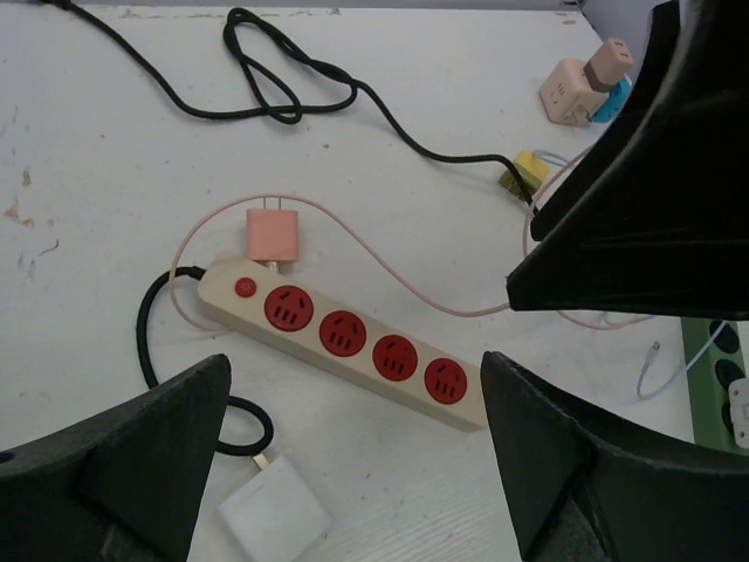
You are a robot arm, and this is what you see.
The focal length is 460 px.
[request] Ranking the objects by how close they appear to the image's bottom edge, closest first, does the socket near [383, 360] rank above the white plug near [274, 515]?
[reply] no
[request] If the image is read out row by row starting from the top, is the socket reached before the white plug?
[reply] yes
